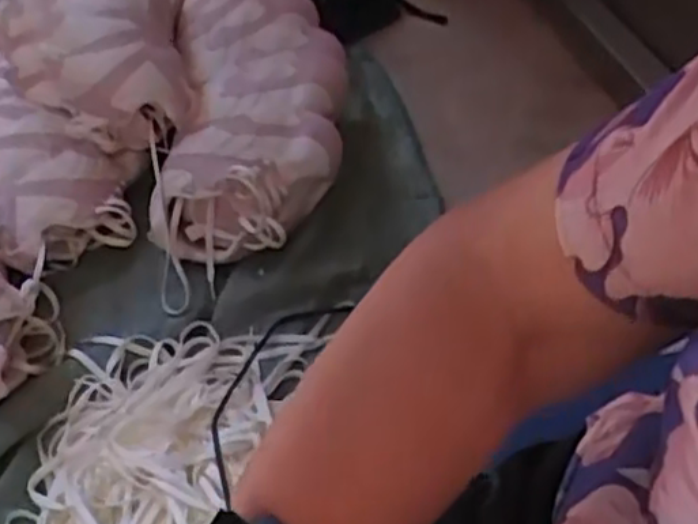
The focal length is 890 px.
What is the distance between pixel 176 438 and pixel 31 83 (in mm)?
433

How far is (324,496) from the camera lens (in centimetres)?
31.8

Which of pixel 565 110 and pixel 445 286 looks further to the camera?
pixel 565 110

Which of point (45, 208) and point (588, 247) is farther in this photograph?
point (45, 208)

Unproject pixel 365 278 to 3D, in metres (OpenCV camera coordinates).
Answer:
(0.016, 0.018, 1.004)

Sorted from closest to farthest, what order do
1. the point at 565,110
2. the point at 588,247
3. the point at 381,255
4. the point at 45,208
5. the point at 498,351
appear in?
the point at 588,247 → the point at 498,351 → the point at 45,208 → the point at 381,255 → the point at 565,110

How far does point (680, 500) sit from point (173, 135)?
31.49 inches

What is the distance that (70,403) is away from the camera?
864 mm

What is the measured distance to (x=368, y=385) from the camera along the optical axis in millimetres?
319

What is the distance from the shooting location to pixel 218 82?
3.290 feet

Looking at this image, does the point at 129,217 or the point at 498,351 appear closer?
the point at 498,351

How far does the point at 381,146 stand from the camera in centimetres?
108.5

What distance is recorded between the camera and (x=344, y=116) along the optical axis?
42.90 inches

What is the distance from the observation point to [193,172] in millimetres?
925

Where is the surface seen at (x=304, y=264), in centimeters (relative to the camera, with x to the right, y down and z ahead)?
(-5.1, 0.3, 96.7)

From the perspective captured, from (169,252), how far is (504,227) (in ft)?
2.154

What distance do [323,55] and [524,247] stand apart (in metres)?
0.800

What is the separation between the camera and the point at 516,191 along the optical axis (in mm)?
331

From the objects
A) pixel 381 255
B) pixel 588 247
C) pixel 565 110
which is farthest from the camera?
pixel 565 110

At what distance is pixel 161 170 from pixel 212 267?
12.2 centimetres

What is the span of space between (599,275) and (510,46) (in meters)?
1.063

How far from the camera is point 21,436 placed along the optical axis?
83.1 cm

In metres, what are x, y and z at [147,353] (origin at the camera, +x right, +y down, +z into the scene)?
(-0.209, 0.094, 0.905)
